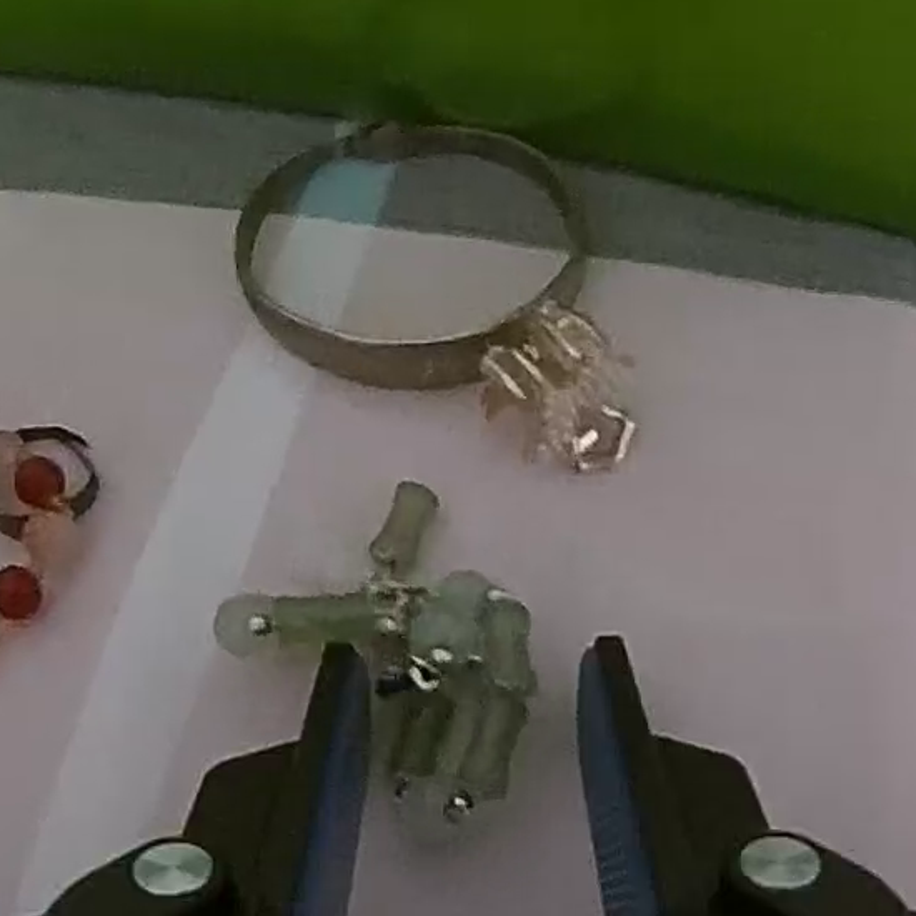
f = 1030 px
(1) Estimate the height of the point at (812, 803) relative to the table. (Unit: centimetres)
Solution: 0.0
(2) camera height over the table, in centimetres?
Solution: 12.8
